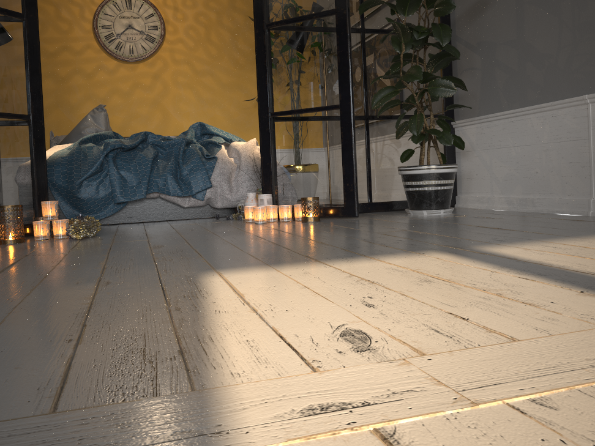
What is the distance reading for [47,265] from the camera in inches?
72.0

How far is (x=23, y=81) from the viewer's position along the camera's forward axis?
9.54ft

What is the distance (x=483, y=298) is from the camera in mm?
1074

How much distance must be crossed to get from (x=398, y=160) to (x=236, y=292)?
104 inches

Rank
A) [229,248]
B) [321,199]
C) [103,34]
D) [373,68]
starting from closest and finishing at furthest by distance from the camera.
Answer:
[229,248] < [321,199] < [373,68] < [103,34]

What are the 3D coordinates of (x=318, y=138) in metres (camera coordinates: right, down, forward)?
(0.12, -0.51, 3.22)

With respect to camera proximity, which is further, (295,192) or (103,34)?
(103,34)

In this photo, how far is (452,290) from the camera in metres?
1.16

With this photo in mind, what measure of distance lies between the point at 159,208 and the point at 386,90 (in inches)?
68.0

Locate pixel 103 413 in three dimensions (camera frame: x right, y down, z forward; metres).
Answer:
(-0.21, 0.21, 0.61)

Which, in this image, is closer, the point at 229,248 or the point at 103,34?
the point at 229,248

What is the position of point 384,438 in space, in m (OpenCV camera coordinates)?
(0.08, 0.21, 0.53)

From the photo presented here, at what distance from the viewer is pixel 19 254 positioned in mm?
2182

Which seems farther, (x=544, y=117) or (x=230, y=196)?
(x=230, y=196)

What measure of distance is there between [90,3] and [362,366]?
5.80m

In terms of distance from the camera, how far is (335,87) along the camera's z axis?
3.13m

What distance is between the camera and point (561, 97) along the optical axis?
9.31ft

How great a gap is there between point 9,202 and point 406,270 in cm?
232

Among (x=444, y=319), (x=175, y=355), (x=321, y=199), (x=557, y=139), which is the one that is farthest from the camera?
(x=321, y=199)

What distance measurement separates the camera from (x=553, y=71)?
2.87 meters

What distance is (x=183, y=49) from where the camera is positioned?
5777 millimetres

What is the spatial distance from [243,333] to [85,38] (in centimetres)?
546

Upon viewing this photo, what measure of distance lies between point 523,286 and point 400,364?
56 centimetres
